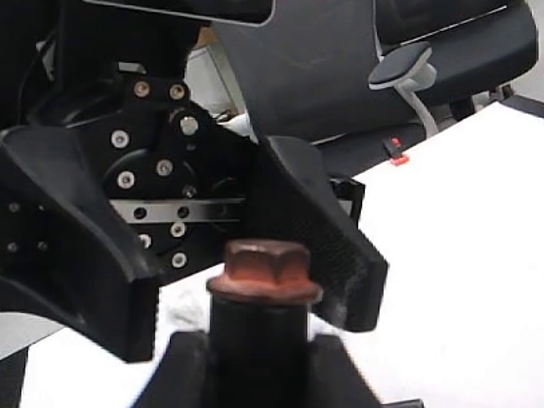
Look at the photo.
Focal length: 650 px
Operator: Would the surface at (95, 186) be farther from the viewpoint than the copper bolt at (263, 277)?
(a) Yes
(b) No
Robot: a
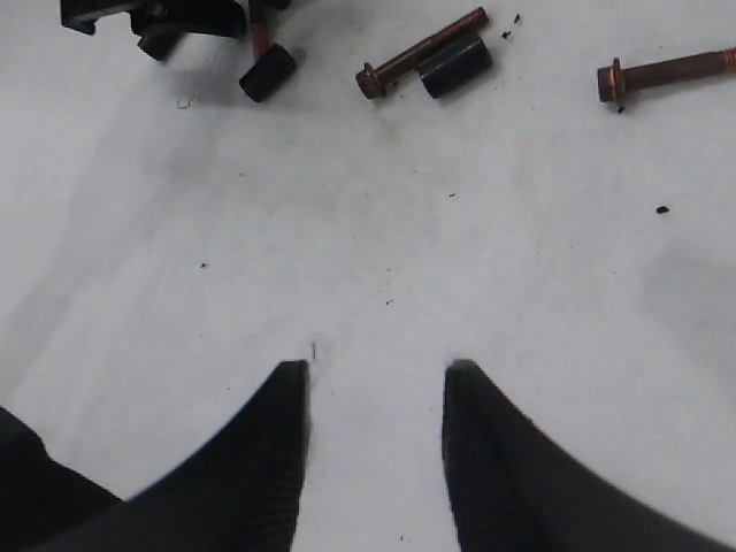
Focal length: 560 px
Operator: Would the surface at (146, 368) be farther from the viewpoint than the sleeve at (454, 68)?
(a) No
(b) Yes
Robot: b
